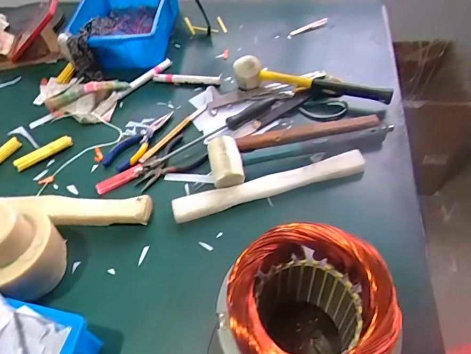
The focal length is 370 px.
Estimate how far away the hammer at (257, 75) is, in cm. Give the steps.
Edges: (233, 66), (389, 103)
Physical span across the view ≈ 29.7 cm
Apparent span = √((389 − 233)² + (103 − 66)²) = 160 px
Depth = focal length × physical span / apparent span = 370 × 29.7 / 160 = 68.7 cm
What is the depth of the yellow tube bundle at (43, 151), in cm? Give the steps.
Edges: (15, 167), (72, 138)
Physical span across the view ≈ 11.4 cm
Apparent span = √((72 − 15)² + (167 − 138)²) = 64 px
Depth = focal length × physical span / apparent span = 370 × 11.4 / 64 = 65.9 cm
